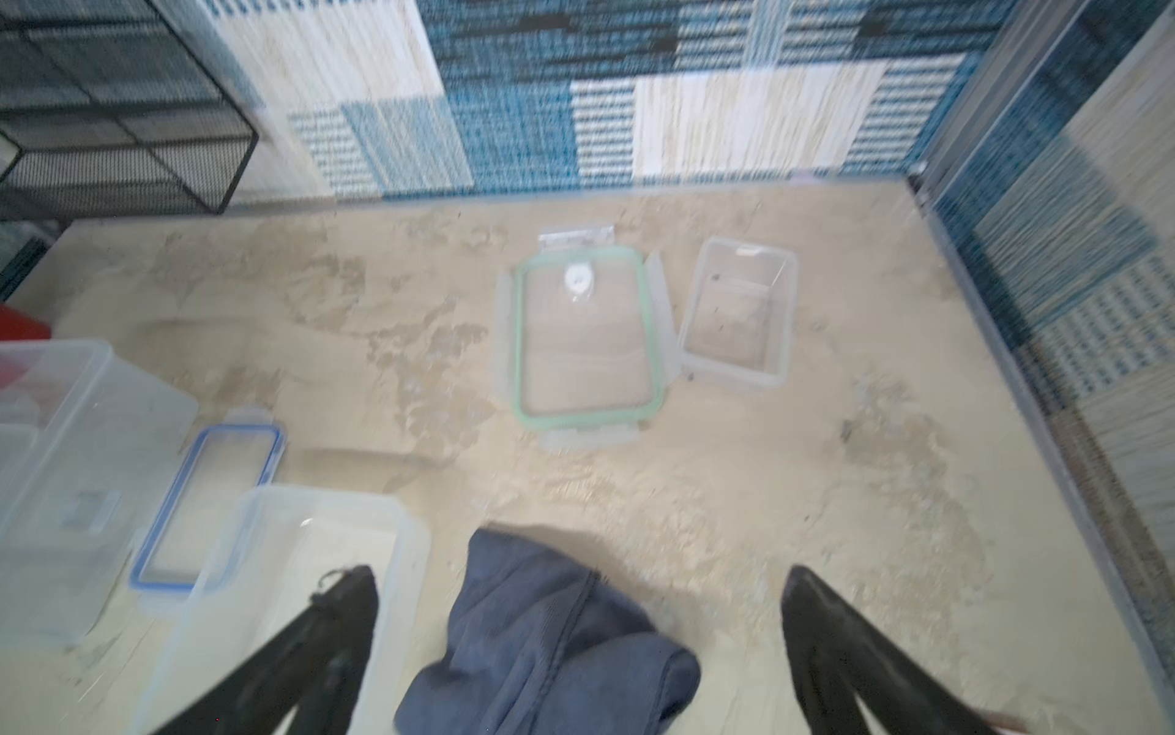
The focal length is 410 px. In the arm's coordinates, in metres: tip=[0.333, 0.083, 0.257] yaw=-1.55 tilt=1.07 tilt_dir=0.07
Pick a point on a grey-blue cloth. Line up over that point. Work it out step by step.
Grey-blue cloth: pixel (557, 662)
Going straight down, the gripper lands at: (610, 644)
Offset right in the picture: about -0.032 m
Offset up in the picture: about -0.008 m
Picture right, in the arm's axes = (cos(yaw), sin(yaw)) = (cos(-1.55), sin(-1.55)) = (0.021, -1.000)
Picture up, in the arm's axes = (-sin(yaw), cos(yaw)) = (1.000, 0.021)
Move = offset right * picture right + offset up * picture up = -0.032 * (0.021, -1.000) + (-0.008) * (1.000, 0.021) = (-0.009, 0.032) m
Goal = tip + move = (0.333, 0.083) + (-0.009, 0.032) = (0.324, 0.115) m
Distance to move = sqrt((-0.009)^2 + 0.032^2) = 0.033 m
Already lined up (within 0.02 m)? 0.033 >= 0.02, so no
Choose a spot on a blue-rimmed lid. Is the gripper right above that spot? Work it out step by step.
Blue-rimmed lid: pixel (230, 463)
Going straight down, the gripper lands at: (610, 644)
Offset right in the picture: about -0.358 m
Offset up in the picture: about 0.135 m
Picture right, in the arm's axes = (cos(yaw), sin(yaw)) = (cos(-1.55), sin(-1.55)) = (0.021, -1.000)
Picture up, in the arm's axes = (-sin(yaw), cos(yaw)) = (1.000, 0.021)
Move = offset right * picture right + offset up * picture up = -0.358 * (0.021, -1.000) + 0.135 * (1.000, 0.021) = (0.127, 0.361) m
Goal = tip + move = (0.333, 0.083) + (0.127, 0.361) = (0.460, 0.444) m
Distance to move = sqrt(0.127^2 + 0.361^2) = 0.383 m
Lined up (within 0.02 m)? 0.383 >= 0.02, so no
